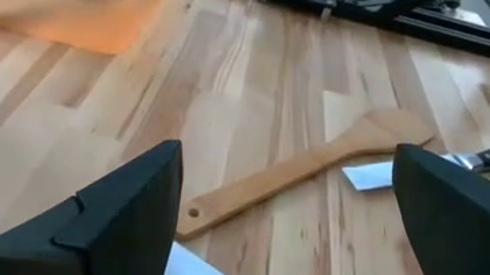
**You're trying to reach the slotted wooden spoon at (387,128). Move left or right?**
Going by the photo, right.

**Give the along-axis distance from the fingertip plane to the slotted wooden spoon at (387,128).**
Looks like 32.7 cm.

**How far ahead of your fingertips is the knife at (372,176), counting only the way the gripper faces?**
It's 24.9 cm.

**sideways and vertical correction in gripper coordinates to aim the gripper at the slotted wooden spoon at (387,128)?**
You'd move 13.1 cm to the right and 13.7 cm down.

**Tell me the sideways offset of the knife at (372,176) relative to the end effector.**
9.6 cm to the right.

